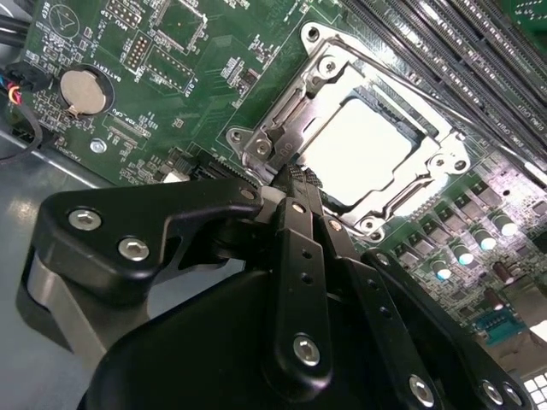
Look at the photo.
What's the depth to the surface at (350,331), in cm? 8.2cm.
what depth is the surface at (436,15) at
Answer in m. 0.129m.
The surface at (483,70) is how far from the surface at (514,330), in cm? 16.4cm.
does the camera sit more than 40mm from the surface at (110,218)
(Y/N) Y.
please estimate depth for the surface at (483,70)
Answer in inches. 5.5in.
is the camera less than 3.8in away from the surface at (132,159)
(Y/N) N.
